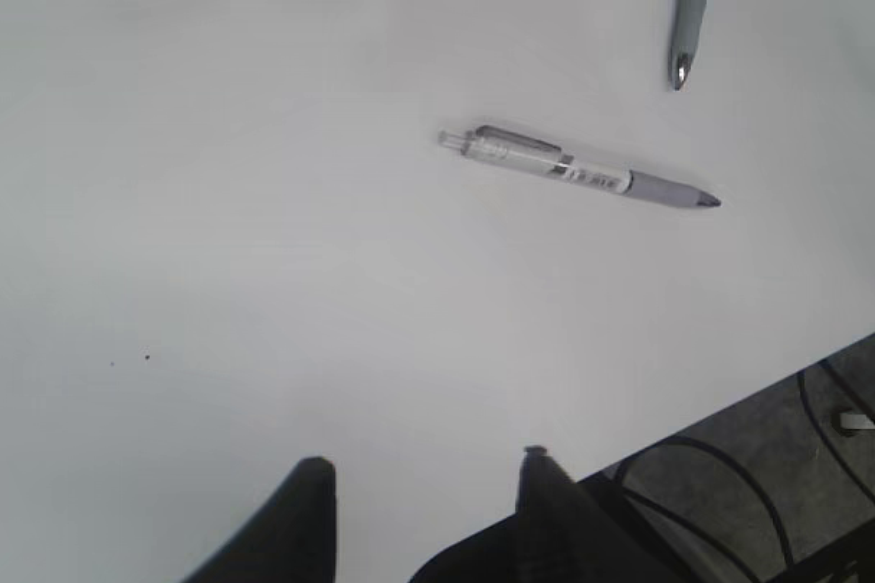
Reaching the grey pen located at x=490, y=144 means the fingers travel 2.9 centimeters to the right, 3.3 centimeters up and 22.0 centimeters forward.
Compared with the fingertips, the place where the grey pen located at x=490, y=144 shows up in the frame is higher.
